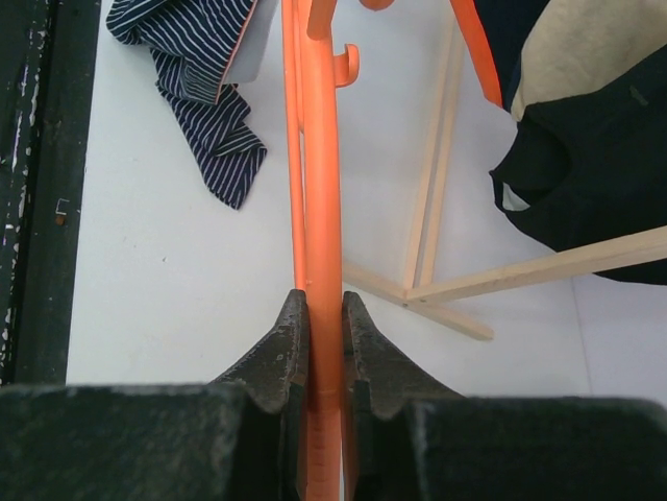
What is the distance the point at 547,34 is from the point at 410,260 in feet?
0.889

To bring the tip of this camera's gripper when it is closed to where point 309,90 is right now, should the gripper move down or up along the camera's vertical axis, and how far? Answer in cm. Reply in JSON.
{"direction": "up", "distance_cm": 6.0}

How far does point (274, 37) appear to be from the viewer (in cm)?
51.7

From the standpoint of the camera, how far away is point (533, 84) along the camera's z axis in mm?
382

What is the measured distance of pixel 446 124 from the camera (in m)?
0.626

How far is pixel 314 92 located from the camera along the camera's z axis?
12.0 cm

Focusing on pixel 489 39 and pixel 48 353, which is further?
pixel 489 39

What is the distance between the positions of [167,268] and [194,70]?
0.169 metres

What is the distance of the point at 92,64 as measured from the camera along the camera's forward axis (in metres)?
0.404

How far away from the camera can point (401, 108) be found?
0.599 metres

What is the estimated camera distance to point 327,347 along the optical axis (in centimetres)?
9.7

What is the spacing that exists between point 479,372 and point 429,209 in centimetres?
21.2

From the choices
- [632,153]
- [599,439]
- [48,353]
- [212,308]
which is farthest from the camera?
[212,308]

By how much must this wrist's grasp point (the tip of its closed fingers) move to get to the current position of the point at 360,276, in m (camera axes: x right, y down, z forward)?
(0.030, 0.010, 0.328)

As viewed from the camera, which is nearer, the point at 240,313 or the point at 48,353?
the point at 48,353

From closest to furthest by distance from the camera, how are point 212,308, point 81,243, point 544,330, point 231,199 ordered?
point 81,243 → point 212,308 → point 231,199 → point 544,330

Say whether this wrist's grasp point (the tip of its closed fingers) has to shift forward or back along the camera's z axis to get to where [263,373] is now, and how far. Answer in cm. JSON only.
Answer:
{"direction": "back", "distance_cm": 6.7}

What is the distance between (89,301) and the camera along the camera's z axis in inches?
14.12

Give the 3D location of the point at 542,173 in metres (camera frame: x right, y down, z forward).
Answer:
(0.152, -0.056, 0.325)

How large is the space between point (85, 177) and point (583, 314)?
70.5cm

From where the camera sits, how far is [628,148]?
0.280 m

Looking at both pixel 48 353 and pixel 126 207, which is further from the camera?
pixel 126 207

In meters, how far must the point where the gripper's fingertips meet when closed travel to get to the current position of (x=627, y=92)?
0.230

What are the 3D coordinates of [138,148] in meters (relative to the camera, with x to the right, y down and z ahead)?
(-0.178, -0.092, 0.407)

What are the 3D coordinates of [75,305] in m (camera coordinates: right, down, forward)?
(-0.204, 0.043, 0.353)

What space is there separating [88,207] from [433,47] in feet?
1.745

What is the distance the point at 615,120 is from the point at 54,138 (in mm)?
419
